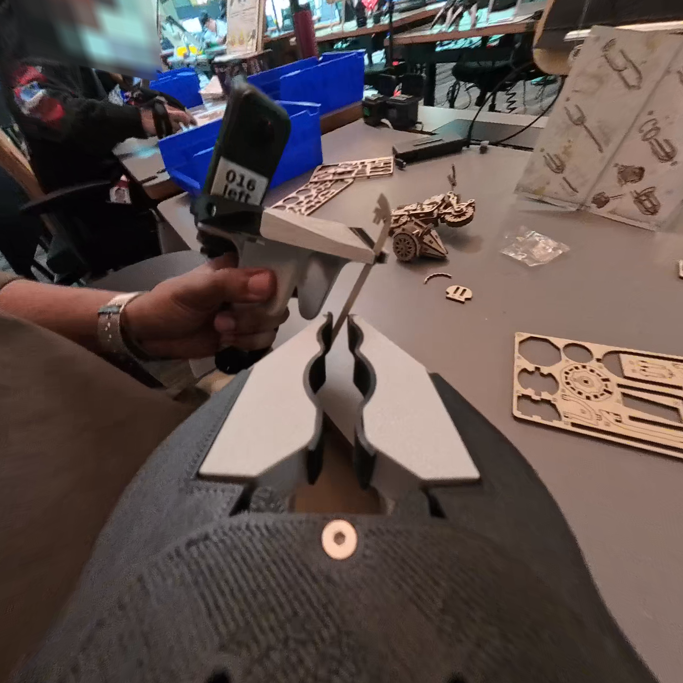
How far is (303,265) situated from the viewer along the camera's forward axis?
15.6 centimetres

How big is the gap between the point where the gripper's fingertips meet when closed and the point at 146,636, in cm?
12.9

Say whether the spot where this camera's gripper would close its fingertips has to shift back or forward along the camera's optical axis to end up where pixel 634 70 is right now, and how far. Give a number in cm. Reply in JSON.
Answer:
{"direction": "forward", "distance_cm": 15.6}

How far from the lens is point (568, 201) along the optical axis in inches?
15.06

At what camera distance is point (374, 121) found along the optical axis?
2.470 feet

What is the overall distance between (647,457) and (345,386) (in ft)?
0.716

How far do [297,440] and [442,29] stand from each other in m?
2.456

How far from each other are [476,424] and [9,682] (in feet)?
0.580

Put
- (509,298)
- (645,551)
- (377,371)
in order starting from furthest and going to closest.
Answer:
(509,298), (645,551), (377,371)

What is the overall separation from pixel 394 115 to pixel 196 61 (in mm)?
4472

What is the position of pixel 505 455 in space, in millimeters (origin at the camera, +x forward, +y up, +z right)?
(68, -27, 39)

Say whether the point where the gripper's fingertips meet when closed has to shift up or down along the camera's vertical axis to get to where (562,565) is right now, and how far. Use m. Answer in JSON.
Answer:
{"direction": "down", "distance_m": 0.054}

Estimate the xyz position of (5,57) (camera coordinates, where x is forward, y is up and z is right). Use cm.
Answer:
(70.2, 69.6, -82.2)

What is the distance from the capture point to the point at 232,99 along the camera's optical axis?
0.644 ft

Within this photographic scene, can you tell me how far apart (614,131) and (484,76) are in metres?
2.031

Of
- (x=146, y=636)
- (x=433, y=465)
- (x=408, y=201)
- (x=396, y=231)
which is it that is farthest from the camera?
(x=408, y=201)

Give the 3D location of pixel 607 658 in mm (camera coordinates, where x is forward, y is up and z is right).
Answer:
(40, -44, 37)

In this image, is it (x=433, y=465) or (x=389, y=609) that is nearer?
(x=389, y=609)

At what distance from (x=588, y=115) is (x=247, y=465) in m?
0.510

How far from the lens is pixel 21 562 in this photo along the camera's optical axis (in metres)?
0.114

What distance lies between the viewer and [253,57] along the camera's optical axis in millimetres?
827

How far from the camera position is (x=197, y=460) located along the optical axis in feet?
0.219

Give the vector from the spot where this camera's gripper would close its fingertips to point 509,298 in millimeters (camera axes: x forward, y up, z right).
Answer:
(151, 31, 178)

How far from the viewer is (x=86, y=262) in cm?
93.2

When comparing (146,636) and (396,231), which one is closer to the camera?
(146,636)

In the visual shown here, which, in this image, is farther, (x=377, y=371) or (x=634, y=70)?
(x=634, y=70)

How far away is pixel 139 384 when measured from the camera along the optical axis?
21.3cm
